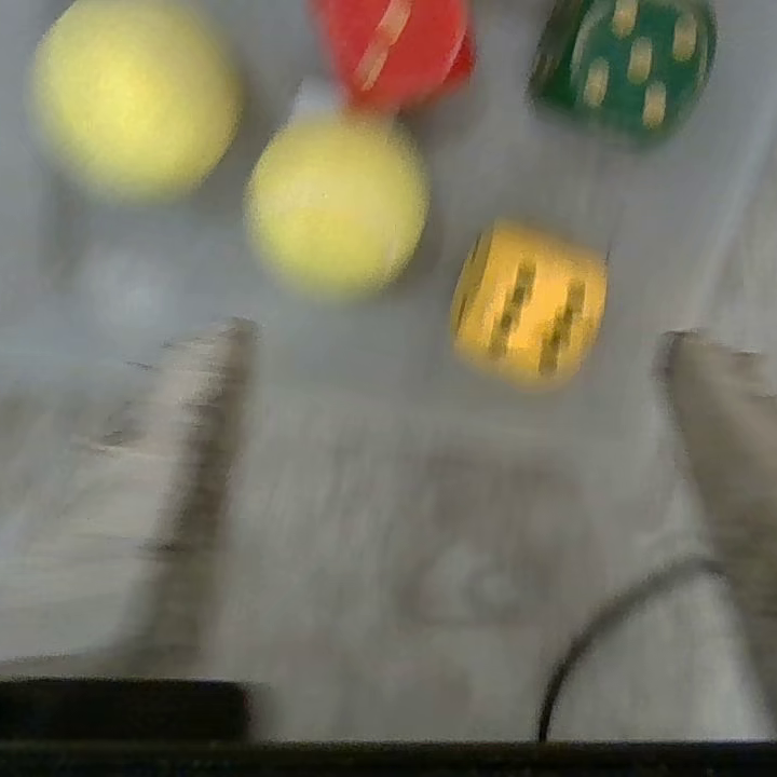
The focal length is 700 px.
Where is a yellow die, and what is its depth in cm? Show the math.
Location: (530, 289)
Edges: (458, 282), (596, 332)
Size in the image = √((596 - 458)² + (332 - 282)²) = 147 px
Physical size ≈ 5.8 cm
Depth = focal length × physical size / size in the image = 700 × 5.8 / 147 = 27.6 cm
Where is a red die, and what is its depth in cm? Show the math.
Location: (400, 41)
Edges: (331, 56), (474, 56)
Size in the image = 474 - 331 = 143 px
Physical size ≈ 5.1 cm
Depth = focal length × physical size / size in the image = 700 × 5.1 / 143 = 25.0 cm
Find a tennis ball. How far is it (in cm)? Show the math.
Location: (338, 185)
Edges: (246, 206), (427, 206)
Size in the image = 427 - 246 = 181 px
Physical size ≈ 6.6 cm
Depth = focal length × physical size / size in the image = 700 × 6.6 / 181 = 25.5 cm
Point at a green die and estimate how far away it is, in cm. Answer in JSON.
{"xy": [626, 52], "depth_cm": 23.0}
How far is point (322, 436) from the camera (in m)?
0.341
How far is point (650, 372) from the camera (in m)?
0.334
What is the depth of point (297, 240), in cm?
24.8
